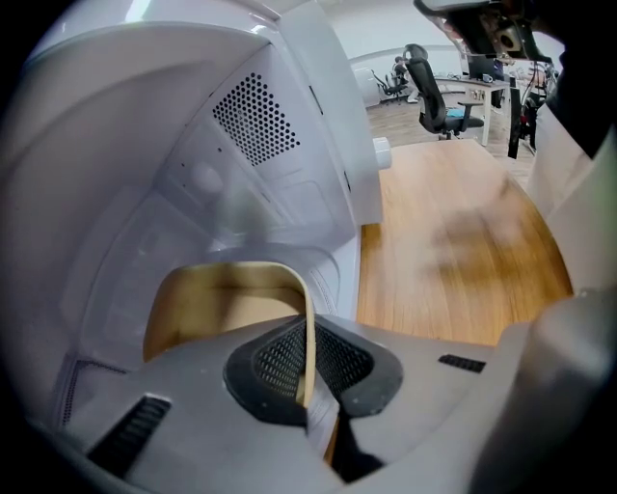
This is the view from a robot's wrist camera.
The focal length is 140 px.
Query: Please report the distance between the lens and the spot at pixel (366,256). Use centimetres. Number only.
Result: 19.6
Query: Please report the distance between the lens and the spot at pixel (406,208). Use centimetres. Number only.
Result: 20.5
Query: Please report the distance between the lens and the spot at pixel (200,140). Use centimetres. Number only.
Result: 9.9
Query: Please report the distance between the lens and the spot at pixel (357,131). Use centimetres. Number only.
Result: 11.0
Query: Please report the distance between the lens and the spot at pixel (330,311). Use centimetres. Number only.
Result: 13.1
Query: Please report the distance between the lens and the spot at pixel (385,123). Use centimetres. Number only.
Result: 203.8
